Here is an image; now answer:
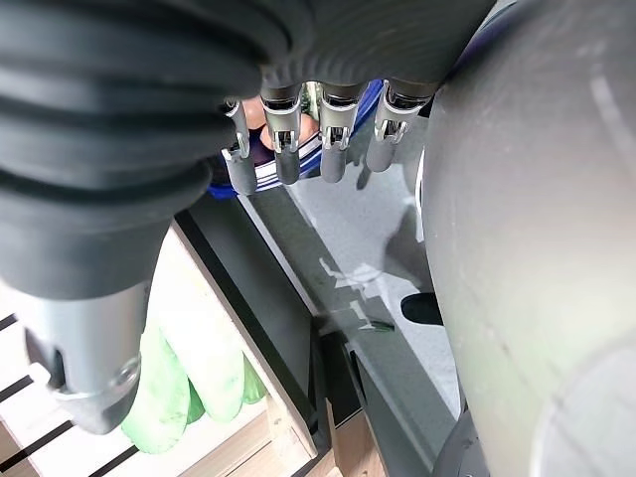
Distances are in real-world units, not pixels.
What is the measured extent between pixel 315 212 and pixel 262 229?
5.96 inches

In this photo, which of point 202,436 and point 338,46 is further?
point 202,436

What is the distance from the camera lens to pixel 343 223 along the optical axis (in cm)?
75.5

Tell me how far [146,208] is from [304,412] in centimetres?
37.8

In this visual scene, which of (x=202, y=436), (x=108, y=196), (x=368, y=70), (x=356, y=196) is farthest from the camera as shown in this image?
(x=356, y=196)

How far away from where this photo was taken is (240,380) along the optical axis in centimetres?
37.0

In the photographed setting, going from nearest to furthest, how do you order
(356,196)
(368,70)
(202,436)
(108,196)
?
(108,196)
(368,70)
(202,436)
(356,196)

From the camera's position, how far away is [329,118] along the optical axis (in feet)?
0.481

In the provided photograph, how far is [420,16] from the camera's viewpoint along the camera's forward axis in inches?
2.64

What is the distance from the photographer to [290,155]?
167 mm

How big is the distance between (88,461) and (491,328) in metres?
0.532

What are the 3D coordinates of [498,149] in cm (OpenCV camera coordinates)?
(4.5, -2.4, 7.3)

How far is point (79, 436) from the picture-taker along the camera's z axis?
0.410 meters

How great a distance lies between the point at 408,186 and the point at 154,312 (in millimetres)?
557

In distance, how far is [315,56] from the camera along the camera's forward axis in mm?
73

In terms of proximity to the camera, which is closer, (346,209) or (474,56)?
(474,56)

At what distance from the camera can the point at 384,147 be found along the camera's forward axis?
0.159m

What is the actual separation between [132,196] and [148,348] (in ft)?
1.296

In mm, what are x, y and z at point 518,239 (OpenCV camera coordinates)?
(45, -3, 66)

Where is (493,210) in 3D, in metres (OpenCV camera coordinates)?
(0.044, -0.010, 0.073)

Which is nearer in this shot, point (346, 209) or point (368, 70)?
point (368, 70)

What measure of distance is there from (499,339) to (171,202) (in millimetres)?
80

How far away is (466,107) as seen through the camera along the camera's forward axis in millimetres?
87
